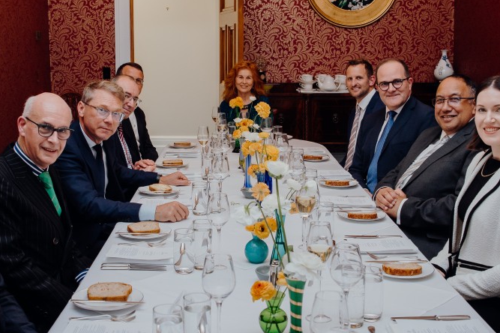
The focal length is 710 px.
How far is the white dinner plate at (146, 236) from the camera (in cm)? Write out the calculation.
Opposite edges: (117, 236), (170, 235)
Actual span ≈ 19.3 cm
Span in the image = sqrt((170 - 117)^2 + (236 - 235)^2) = 53 px
Depth = focal length * actual span / span in the image = 710 * 19.3 / 53 = 258.5 cm
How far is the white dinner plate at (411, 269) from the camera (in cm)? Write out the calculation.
Opposite edges: (382, 270), (435, 270)
Actual span ≈ 16.2 cm
Span in the image = 435 - 382 = 53 px
Depth = focal length * actual span / span in the image = 710 * 16.2 / 53 = 217.0 cm
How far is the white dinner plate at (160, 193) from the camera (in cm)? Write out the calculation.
Opposite edges: (137, 190), (179, 192)
Actual span ≈ 20.4 cm
Span in the image = sqrt((179 - 137)^2 + (192 - 190)^2) = 42 px
Depth = focal length * actual span / span in the image = 710 * 20.4 / 42 = 344.9 cm
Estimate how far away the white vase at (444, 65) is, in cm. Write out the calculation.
Opposite edges: (442, 49), (442, 80)
Actual span ≈ 29.1 cm
Span in the image = 80 - 49 = 31 px
Depth = focal length * actual span / span in the image = 710 * 29.1 / 31 = 666.5 cm
